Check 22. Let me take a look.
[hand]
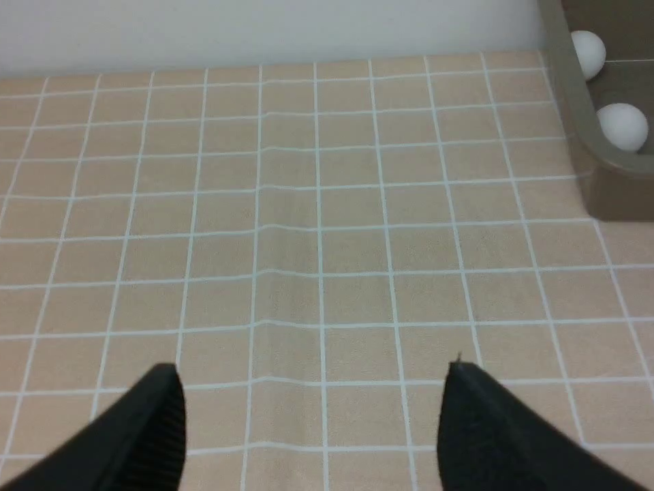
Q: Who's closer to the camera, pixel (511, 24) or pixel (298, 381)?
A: Pixel (298, 381).
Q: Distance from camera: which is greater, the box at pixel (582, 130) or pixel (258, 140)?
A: Pixel (258, 140).
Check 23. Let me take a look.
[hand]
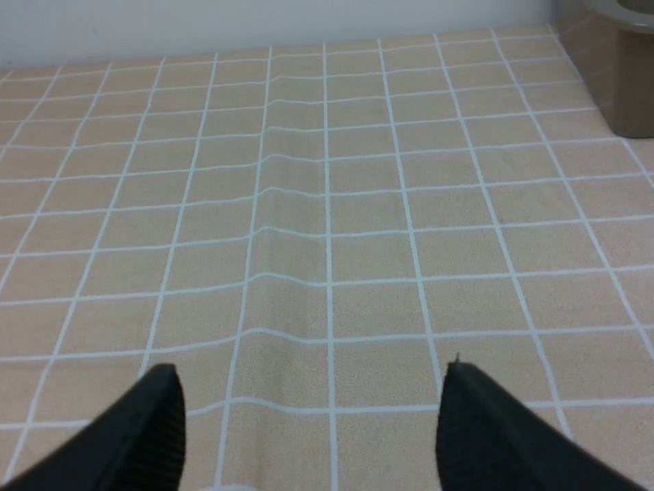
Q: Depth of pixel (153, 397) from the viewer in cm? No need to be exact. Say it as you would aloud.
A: Ten centimetres.
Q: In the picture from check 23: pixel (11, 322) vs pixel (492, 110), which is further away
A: Pixel (492, 110).
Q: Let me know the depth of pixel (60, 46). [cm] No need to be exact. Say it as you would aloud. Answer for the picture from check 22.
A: Fifty-three centimetres.
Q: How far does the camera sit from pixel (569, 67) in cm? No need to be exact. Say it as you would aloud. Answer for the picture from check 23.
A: Forty-nine centimetres.
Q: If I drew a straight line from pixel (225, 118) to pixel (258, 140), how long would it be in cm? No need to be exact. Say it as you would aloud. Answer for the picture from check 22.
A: Four centimetres.
